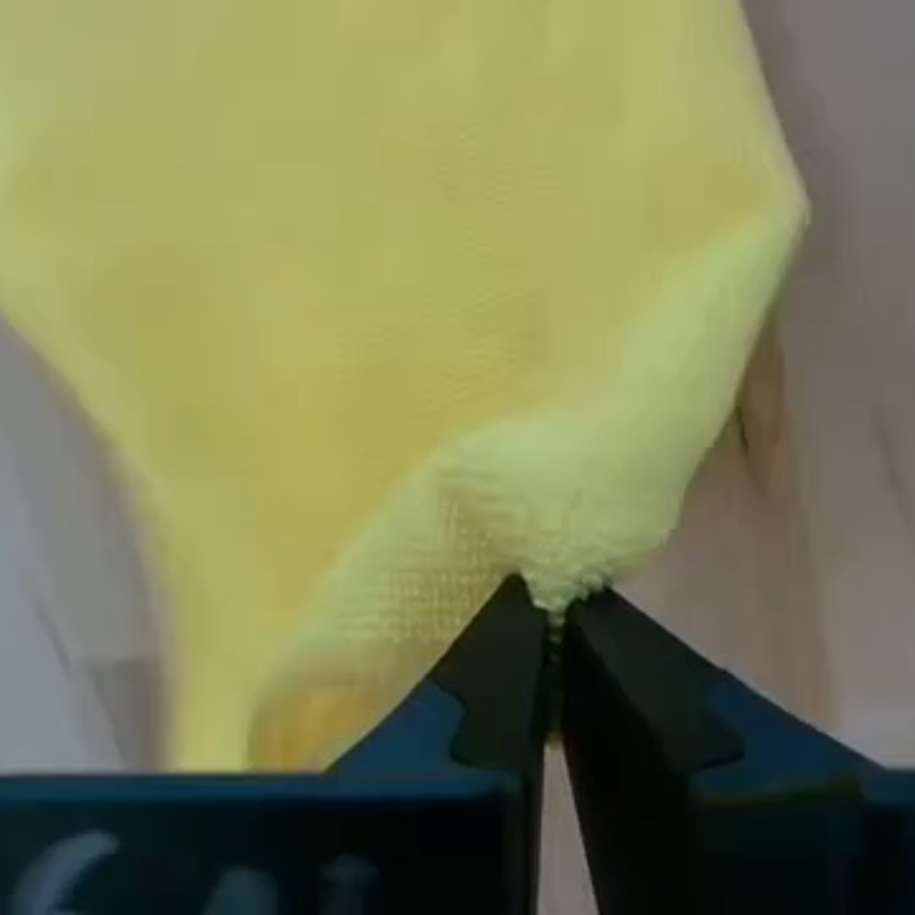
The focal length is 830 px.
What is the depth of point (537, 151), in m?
0.167
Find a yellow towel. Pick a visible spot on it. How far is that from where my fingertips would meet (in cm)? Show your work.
Where the fingertips would meet: pixel (543, 610), depth ≈ 11.0 cm
Yellow towel: pixel (372, 237), depth ≈ 18.1 cm
Forward = object depth − fingertip depth = 18.1 − 11.0 = 7.1 cm
Right of the fingertips ≈ -3.1 cm
Down from the fingertips ≈ -6.9 cm
Distance = √(forward² + right² + down²) = √(7.1² + (-3.1)² + (-6.9)²) = 10.4 cm
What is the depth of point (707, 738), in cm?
6.3
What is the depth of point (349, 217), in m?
0.182
